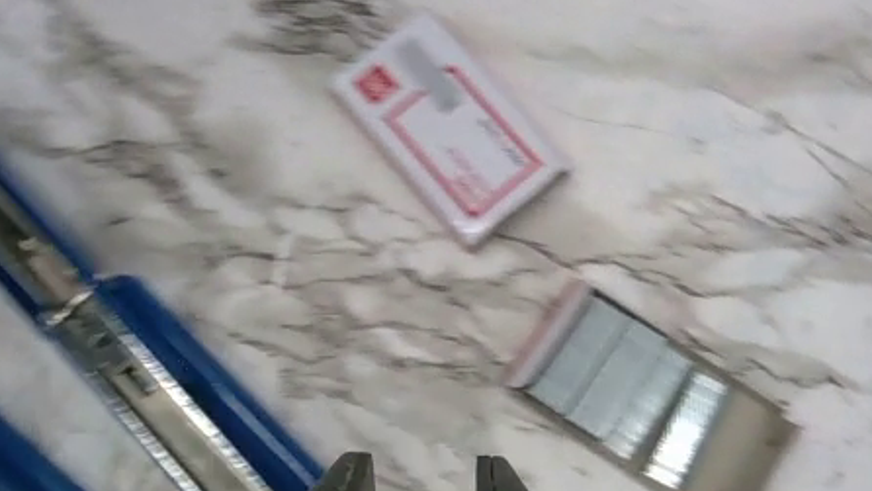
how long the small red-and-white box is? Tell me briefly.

About 6.8 cm.

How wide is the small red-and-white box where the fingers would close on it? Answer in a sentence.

I'd put it at 3.9 cm.

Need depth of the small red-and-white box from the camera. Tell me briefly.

Around 25.6 cm.

